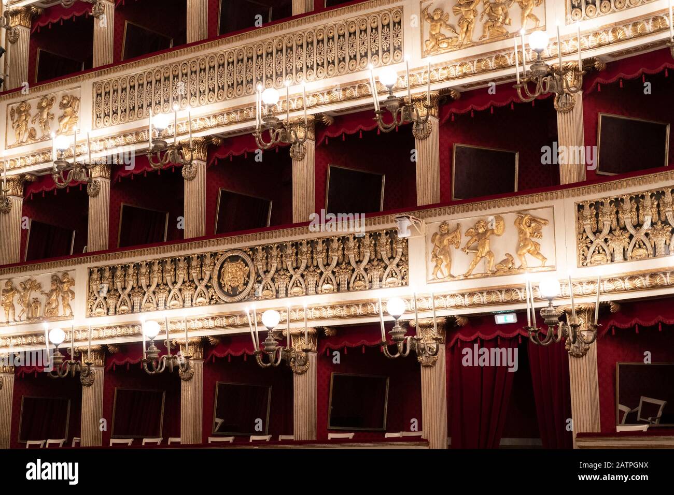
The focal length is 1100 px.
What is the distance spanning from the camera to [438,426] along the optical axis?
13.5 m

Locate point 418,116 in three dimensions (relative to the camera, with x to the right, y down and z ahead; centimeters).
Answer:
(105, -168, 1414)

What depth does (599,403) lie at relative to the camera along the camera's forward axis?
12594mm

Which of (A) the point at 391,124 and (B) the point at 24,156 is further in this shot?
(B) the point at 24,156

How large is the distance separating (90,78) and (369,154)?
16.3ft

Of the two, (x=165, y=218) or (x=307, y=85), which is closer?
(x=307, y=85)

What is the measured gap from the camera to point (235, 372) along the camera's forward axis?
1620 centimetres

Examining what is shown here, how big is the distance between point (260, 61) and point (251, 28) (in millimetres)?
541

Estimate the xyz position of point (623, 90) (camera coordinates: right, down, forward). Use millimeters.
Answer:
(3619, -1981, 13953)

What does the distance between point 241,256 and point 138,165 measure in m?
3.04

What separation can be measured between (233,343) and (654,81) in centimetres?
669

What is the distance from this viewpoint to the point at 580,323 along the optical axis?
41.5 ft

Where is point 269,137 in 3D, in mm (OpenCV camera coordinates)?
(-1007, -1640, 16438)

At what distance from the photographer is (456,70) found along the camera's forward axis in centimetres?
1426

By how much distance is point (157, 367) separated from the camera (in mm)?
16328

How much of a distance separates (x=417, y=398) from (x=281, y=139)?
4229 millimetres

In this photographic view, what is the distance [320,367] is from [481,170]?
3439 mm

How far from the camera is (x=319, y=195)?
1548 centimetres

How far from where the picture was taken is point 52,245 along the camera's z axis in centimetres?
1919

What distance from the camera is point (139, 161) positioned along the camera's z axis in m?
17.4
